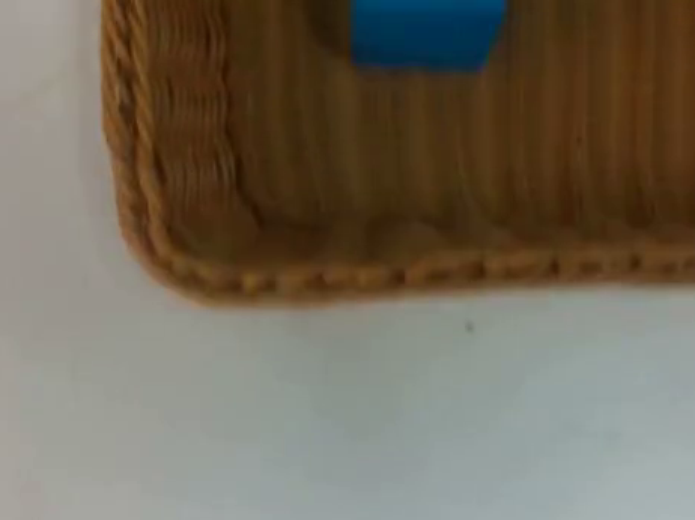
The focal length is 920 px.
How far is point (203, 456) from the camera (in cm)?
35.9
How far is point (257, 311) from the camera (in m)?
0.363
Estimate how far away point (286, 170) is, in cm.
35.1
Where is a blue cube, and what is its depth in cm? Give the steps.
Pixel: (426, 32)
Edges: (351, 36), (498, 36)
Span in pixels = 498 − 351 = 147 px
Real span ≈ 5.0 cm
Depth = focal length × real span ÷ span in pixels = 920 × 5.0 ÷ 147 = 31.3 cm
